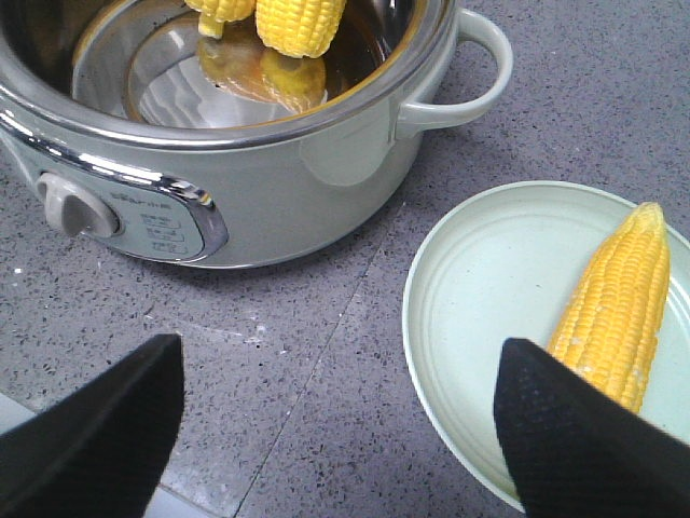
Which is closer to the camera if you compare point 192,495 and point 248,278? -> Point 192,495.
Which one is closer to the lens, point 259,368 or point 528,135, in this image? -> Point 259,368.
From the camera, how far is point 554,112? -> 410 millimetres.
depth from camera for point 425,79 -> 247 millimetres.
